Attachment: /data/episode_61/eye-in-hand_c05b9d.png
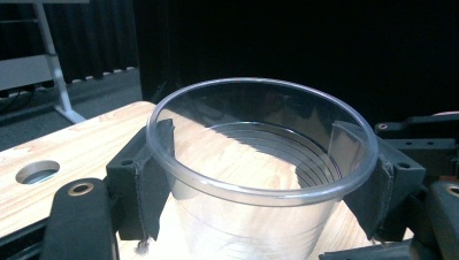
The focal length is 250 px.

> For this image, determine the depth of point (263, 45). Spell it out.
nine hundred twenty-two millimetres
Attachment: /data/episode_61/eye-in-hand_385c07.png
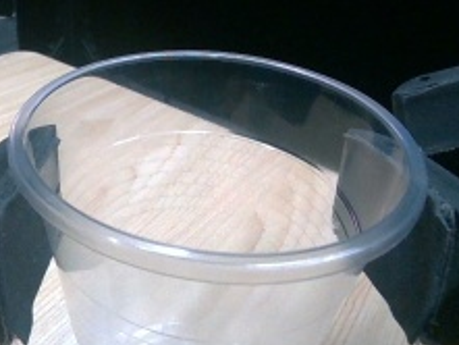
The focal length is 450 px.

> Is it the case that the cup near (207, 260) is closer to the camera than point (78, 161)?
yep
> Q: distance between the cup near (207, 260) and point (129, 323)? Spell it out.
twenty millimetres
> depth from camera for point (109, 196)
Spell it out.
one hundred five millimetres
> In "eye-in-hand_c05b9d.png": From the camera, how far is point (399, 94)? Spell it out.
six hundred ninety-three millimetres
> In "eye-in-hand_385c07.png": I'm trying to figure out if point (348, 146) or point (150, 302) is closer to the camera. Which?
point (150, 302)
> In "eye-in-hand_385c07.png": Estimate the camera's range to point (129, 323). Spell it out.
sixty-eight millimetres
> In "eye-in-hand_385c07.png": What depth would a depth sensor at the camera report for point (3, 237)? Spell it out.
sixty-seven millimetres
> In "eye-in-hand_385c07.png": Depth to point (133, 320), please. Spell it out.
sixty-eight millimetres
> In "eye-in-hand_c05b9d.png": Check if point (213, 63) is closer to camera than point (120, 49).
yep
